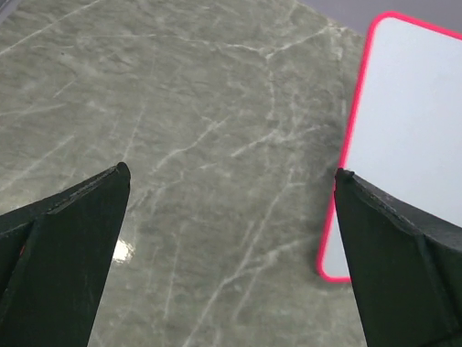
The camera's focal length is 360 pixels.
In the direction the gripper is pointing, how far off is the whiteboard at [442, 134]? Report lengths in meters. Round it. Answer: 0.19 meters
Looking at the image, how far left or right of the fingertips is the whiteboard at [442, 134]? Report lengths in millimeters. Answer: Right: 241 millimeters
